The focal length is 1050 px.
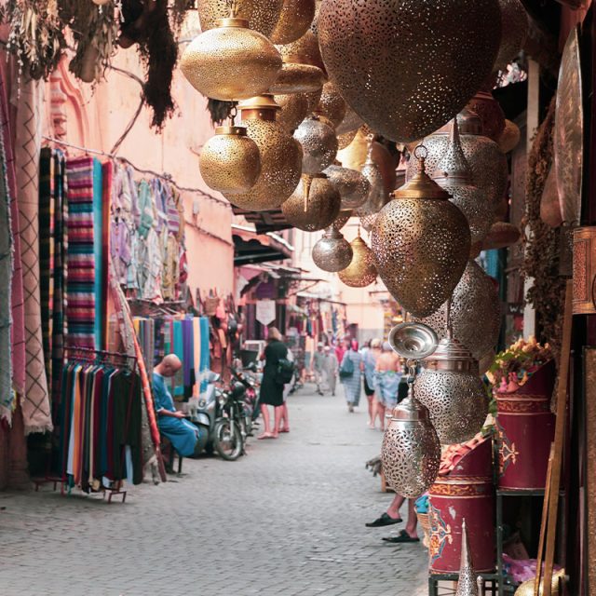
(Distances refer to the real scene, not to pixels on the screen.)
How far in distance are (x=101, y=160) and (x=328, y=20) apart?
441 inches

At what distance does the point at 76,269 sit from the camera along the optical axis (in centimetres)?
998

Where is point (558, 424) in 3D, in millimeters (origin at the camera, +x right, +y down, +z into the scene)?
(600, 291, 2412)

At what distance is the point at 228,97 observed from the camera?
1.61 m

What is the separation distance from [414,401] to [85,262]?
8382 millimetres

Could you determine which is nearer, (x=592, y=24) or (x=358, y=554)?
(x=592, y=24)

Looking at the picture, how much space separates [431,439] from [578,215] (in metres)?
1.10

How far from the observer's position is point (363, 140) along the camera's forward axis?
3311 mm

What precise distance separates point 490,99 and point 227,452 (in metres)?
11.7

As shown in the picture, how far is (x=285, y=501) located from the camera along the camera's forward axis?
10.1 m

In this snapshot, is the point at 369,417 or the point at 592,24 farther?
the point at 369,417

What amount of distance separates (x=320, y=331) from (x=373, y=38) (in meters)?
42.5

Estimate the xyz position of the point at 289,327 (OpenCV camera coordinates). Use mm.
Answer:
(-285, 945, 33719)

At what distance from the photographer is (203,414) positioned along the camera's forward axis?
13312 millimetres

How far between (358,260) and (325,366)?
2694 cm

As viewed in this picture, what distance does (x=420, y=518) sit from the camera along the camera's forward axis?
16.5ft

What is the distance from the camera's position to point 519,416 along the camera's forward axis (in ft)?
12.8

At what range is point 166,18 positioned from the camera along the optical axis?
684cm

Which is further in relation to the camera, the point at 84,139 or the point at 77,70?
the point at 84,139

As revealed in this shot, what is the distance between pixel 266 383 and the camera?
16250mm

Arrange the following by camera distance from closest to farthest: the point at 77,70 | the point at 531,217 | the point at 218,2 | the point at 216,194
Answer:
the point at 218,2 < the point at 531,217 < the point at 77,70 < the point at 216,194

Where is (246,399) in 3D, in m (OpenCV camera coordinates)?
(-0.82, 1.60, 16.61)

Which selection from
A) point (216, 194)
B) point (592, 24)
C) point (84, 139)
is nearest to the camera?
point (592, 24)
